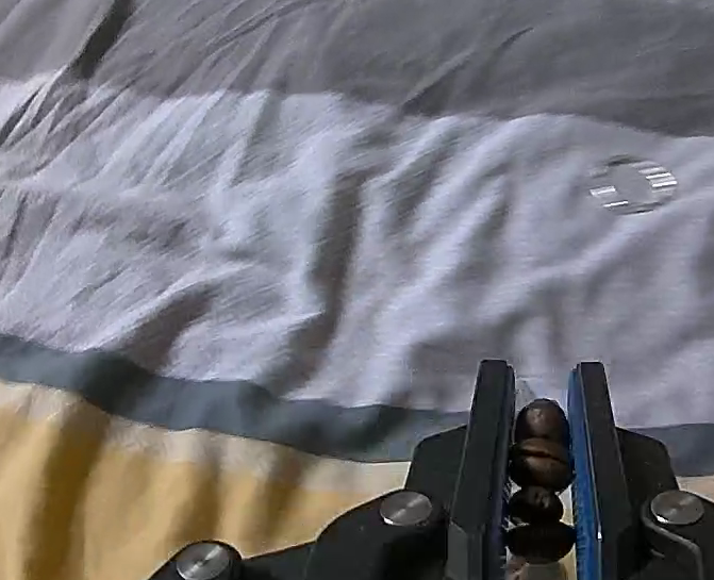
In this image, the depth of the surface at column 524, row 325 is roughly 11 inches.
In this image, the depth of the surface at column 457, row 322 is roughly 11 inches.
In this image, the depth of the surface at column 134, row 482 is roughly 10 inches.
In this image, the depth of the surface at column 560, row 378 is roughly 10 inches.
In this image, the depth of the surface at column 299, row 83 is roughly 15 inches.
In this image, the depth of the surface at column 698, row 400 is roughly 9 inches.
